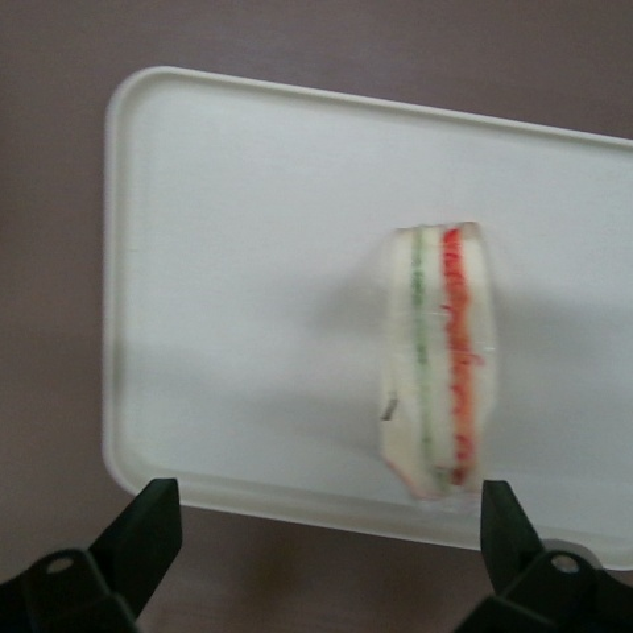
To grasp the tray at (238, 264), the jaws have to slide left.
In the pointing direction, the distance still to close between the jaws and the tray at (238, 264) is 15.5 cm.
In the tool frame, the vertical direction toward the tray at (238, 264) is up.
